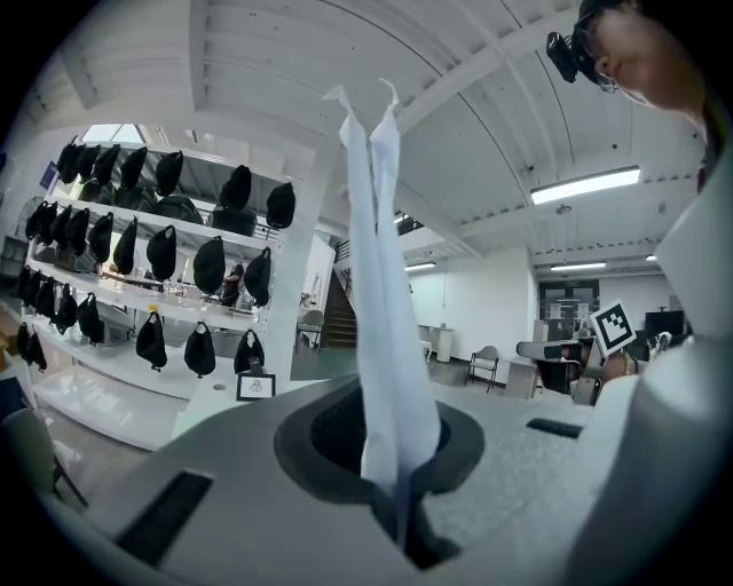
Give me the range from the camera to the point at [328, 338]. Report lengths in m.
3.43 m.
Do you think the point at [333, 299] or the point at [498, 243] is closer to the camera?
The point at [498, 243].
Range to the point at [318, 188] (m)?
1.40 m.
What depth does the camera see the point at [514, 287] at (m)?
2.72 m.
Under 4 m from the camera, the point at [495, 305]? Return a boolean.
True
